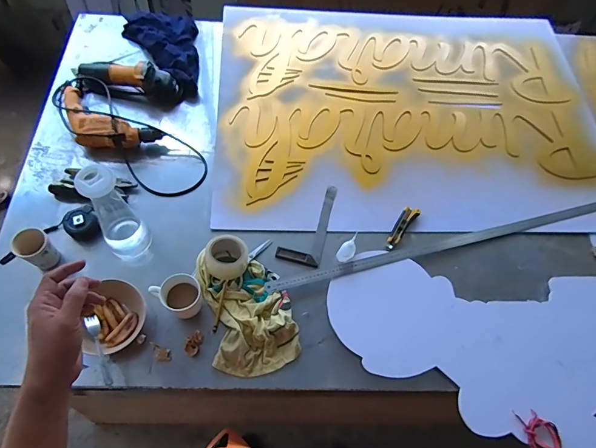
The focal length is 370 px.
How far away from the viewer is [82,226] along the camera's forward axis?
0.893m

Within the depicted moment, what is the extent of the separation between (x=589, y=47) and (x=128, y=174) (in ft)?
5.404

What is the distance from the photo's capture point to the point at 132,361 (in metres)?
0.771

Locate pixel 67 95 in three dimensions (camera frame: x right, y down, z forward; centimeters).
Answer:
(-65.7, -36.0, 106.1)

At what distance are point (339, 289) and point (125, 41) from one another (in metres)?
1.095

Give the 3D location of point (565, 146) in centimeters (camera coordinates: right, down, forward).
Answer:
(82.8, -23.3, 121.8)

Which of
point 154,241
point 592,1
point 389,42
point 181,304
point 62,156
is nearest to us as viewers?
point 181,304

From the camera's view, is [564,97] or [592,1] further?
[592,1]

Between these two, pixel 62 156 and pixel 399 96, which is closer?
pixel 62 156

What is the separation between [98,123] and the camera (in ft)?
3.367

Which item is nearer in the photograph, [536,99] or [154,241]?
[154,241]

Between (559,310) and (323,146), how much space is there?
75.2 cm

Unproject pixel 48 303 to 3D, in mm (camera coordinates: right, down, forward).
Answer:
(-314, 100, 441)

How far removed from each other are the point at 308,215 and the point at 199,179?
323mm

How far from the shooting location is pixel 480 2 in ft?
6.661

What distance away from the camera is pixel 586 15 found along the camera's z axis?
213.9cm

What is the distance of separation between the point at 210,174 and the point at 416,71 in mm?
794

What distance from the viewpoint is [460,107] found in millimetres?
1250

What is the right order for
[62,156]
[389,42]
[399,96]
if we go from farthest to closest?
[389,42] → [399,96] → [62,156]

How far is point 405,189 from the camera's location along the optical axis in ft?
3.485

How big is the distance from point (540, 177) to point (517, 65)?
18.89 inches

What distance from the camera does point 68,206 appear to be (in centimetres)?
94.0

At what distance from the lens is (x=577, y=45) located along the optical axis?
4.776 ft
